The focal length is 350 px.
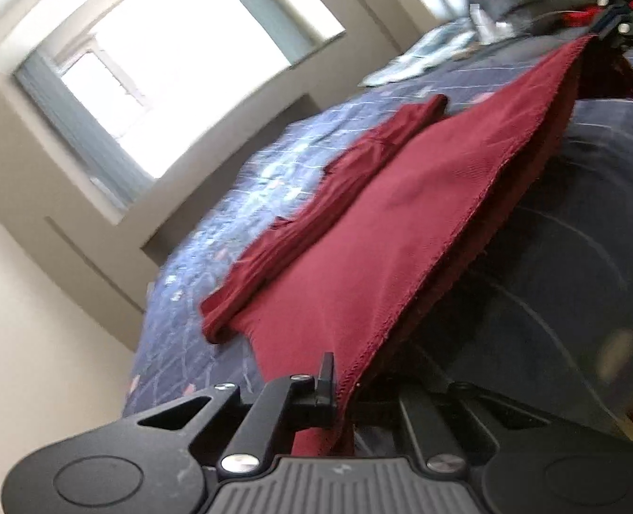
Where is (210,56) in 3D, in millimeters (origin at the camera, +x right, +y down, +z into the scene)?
(-815, -1506, 2230)

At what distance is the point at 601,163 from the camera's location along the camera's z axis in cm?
20.0

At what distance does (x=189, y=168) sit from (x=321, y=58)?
3.441ft

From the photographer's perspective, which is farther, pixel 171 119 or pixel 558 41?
pixel 171 119

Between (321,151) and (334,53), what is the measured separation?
152.7 centimetres

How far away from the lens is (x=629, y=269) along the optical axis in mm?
147

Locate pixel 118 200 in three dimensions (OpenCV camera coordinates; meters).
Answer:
(-1.368, -0.402, 2.119)

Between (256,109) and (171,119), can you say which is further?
(171,119)

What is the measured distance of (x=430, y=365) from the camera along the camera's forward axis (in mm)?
203

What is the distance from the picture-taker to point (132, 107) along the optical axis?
86.16 inches

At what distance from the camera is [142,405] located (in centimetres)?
47.8

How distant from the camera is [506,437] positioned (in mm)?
60

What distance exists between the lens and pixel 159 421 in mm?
74

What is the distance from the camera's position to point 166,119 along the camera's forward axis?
2.27 m

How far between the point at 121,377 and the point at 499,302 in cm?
193.3

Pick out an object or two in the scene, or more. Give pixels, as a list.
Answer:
- dark red shirt (387,215)
- blue quilt (255,178)

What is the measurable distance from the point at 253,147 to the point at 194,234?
86.4 cm

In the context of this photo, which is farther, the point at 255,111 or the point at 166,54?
the point at 166,54
